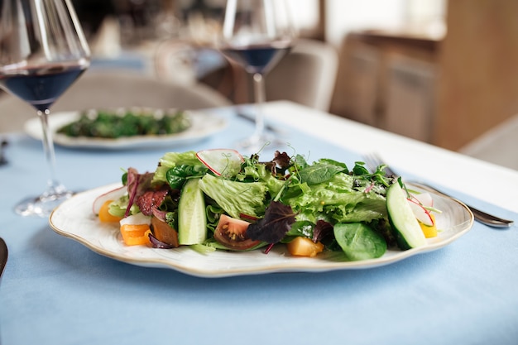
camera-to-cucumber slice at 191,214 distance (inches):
22.2
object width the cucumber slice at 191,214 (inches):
0.7
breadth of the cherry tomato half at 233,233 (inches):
1.1
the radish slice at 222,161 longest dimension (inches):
1.3
